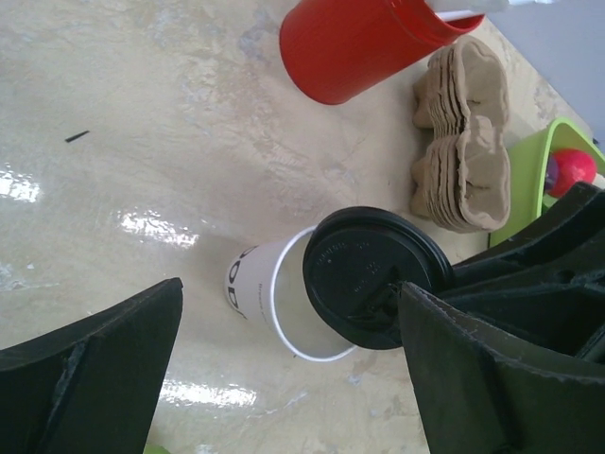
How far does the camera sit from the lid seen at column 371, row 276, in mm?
That's 215 millimetres.
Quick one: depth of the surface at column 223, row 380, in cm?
It's 30.7 centimetres away.
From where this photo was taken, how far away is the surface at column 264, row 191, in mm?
Close to 340 millimetres.
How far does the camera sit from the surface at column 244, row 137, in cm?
Approximately 33.2 centimetres.
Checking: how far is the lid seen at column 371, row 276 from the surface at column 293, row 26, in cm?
It comes to 25.3 centimetres.
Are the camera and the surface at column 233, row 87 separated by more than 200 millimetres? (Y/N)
Y
